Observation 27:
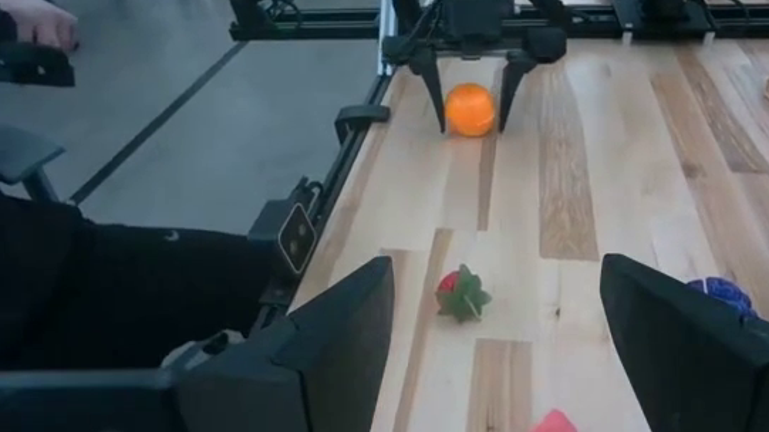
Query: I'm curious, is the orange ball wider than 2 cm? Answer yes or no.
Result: Yes
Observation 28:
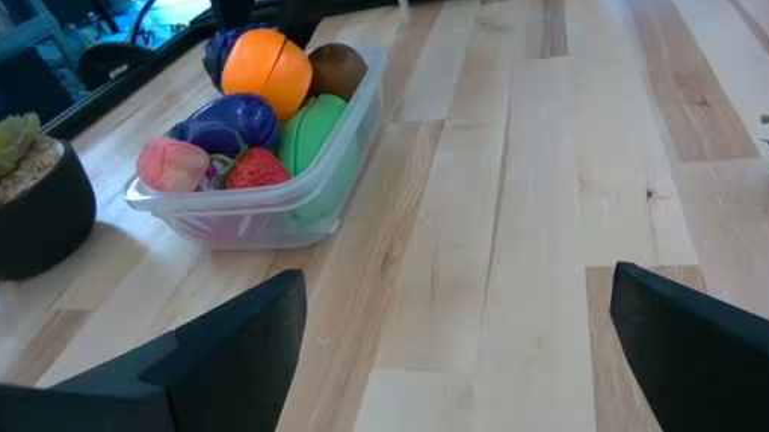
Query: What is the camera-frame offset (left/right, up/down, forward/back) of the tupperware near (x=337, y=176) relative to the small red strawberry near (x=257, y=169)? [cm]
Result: 3.6 to the right, 0.1 down, 2.9 forward
